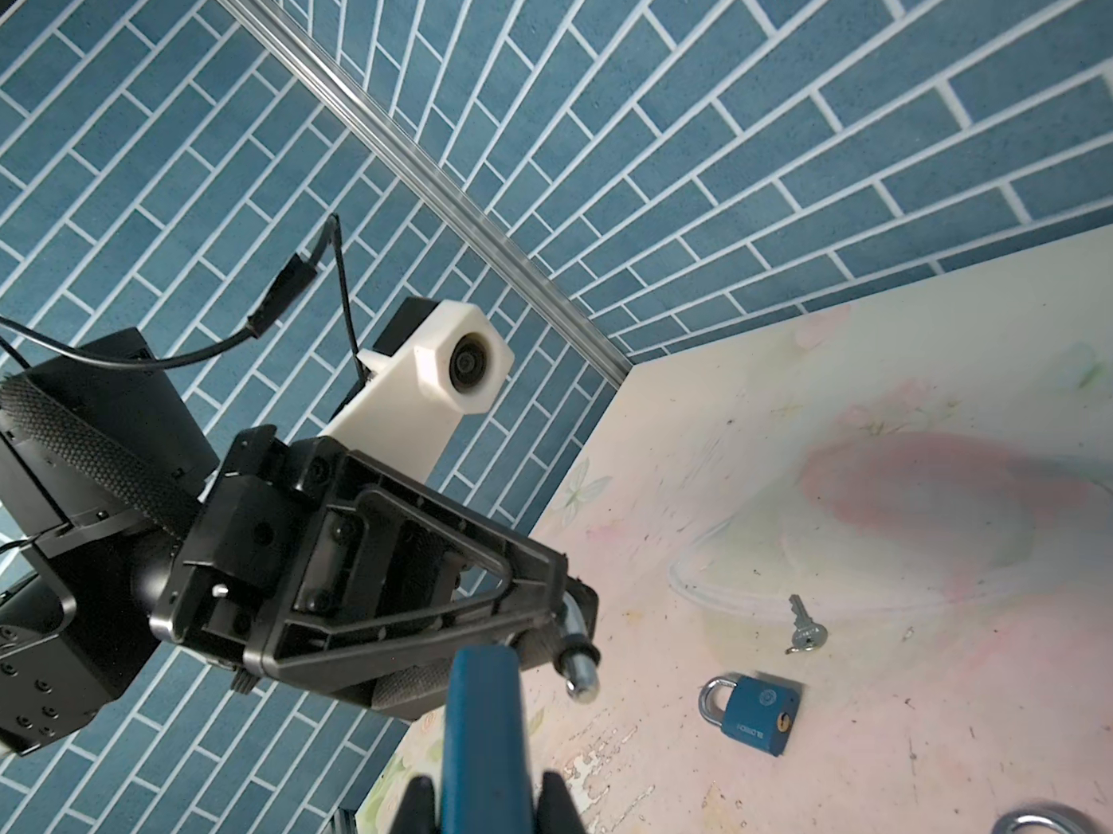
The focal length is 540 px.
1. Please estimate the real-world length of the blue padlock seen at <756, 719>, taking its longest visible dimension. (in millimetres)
Roughly 65 millimetres
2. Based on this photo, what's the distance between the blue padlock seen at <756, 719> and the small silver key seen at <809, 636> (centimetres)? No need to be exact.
Roughly 6 centimetres
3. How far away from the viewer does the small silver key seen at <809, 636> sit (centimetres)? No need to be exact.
Roughly 34 centimetres
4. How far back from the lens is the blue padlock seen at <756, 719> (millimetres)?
Roughly 320 millimetres
